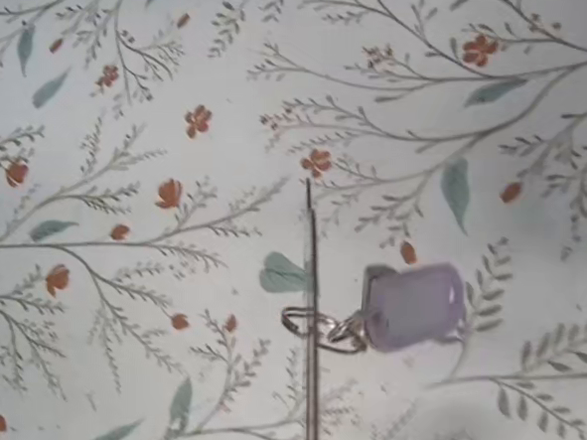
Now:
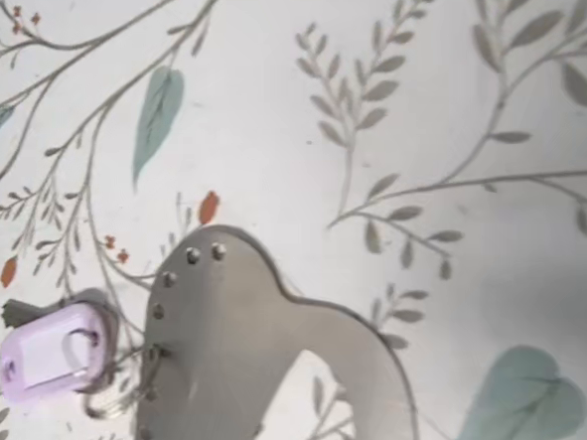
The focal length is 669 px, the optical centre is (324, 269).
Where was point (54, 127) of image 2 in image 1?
[573, 100]
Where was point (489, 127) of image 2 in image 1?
out of view
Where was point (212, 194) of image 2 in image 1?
out of view
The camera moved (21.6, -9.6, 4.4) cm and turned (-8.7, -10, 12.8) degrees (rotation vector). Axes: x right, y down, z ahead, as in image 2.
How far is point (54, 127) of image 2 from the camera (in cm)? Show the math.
Match in image 1: (573, 100)
Lens distortion: small, but non-square pixels can throw off triangulation
Depth ~ 20.7 cm
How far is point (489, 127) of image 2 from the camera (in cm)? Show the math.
Match in image 1: out of view, so can't triangulate
Depth ~ 13.6 cm
